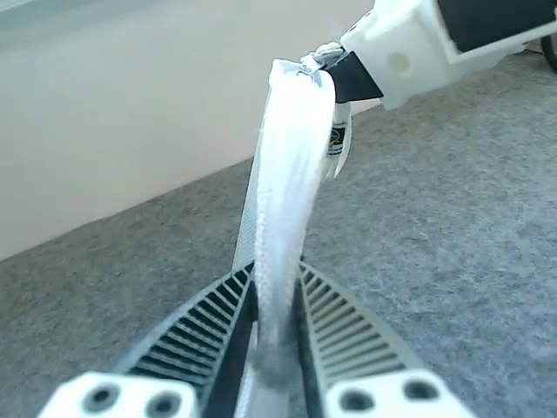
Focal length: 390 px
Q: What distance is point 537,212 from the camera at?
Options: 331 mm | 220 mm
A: 331 mm
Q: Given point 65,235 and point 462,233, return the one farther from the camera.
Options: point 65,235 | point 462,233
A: point 65,235
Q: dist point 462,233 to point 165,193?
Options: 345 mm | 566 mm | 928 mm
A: 345 mm
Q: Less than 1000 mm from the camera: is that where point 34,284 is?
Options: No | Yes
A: Yes
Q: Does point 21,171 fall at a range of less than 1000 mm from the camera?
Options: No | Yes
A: Yes
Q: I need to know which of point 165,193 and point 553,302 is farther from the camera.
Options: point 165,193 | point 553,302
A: point 165,193
